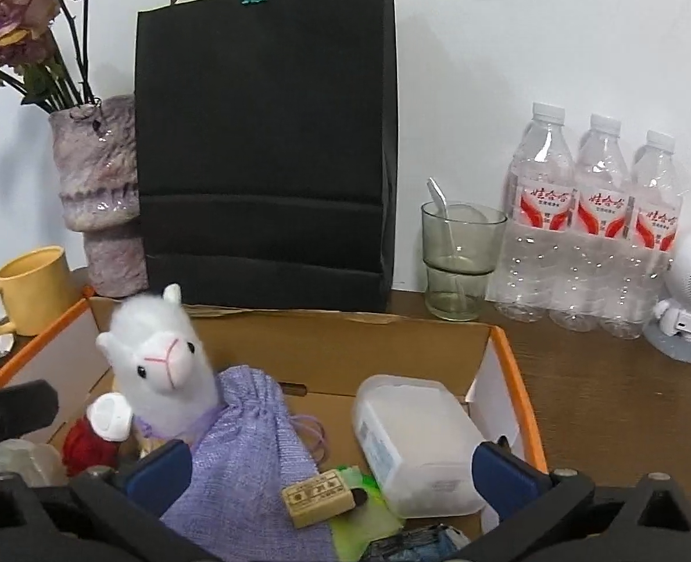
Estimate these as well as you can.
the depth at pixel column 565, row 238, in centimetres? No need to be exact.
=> 39 centimetres
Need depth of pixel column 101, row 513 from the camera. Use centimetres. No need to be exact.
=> 6 centimetres
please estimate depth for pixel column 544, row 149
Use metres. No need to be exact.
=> 0.37 metres
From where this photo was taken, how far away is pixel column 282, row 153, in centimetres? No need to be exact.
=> 36 centimetres
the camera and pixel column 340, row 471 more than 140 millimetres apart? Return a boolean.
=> true
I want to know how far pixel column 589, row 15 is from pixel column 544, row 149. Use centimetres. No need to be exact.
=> 17 centimetres
